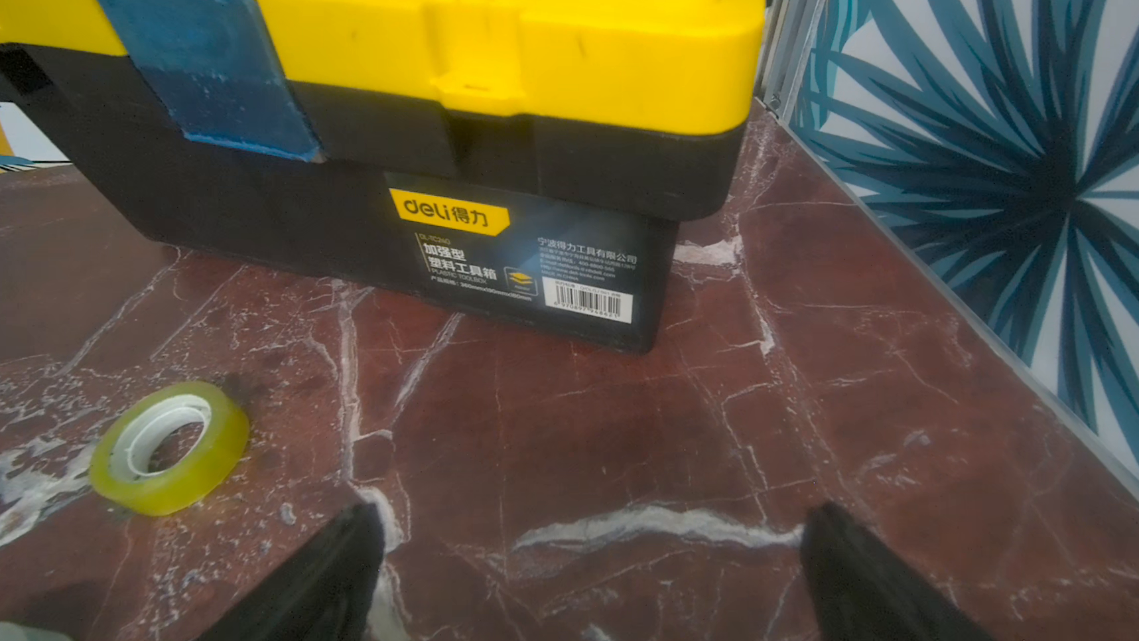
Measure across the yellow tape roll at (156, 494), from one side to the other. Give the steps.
Physical span: about 5.2 cm
Opposite edges: (128, 410), (210, 491)
Span in pixels = sqrt((210 - 128)^2 + (491 - 410)^2) = 115 px
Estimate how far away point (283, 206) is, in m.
0.221
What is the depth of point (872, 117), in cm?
37.0
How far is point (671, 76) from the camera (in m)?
0.114
